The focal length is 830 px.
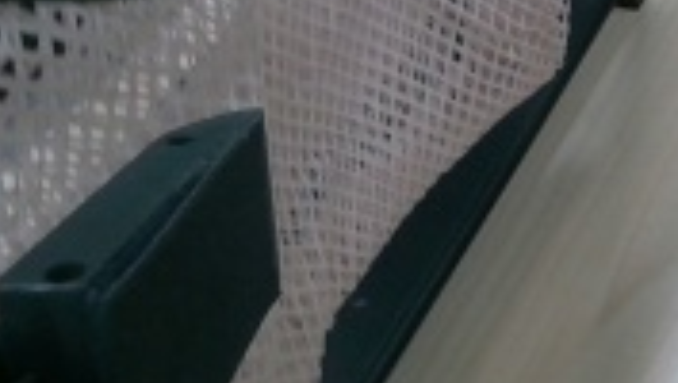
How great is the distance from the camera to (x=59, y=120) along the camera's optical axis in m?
0.183

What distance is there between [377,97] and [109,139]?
8.8 centimetres

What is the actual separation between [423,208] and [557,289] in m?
0.063

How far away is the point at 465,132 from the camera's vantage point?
280 mm

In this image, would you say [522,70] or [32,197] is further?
[522,70]

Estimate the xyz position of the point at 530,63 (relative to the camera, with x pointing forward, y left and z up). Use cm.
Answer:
(28.6, -6.7, 4.5)

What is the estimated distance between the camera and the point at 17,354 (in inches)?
2.92

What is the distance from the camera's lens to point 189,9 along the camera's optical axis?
19.5 cm

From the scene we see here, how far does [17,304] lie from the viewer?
7.3cm

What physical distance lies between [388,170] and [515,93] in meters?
0.057

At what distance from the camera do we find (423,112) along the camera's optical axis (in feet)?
0.877

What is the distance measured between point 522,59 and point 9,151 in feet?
0.553

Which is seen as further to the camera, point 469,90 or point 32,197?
point 469,90

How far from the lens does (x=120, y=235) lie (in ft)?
0.259

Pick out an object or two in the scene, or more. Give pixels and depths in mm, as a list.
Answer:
- bag (1, 17): 170 mm

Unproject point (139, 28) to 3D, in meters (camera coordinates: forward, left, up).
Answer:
(0.189, 0.042, 0.036)

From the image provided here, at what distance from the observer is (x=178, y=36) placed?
0.638 ft

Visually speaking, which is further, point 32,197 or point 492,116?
point 492,116
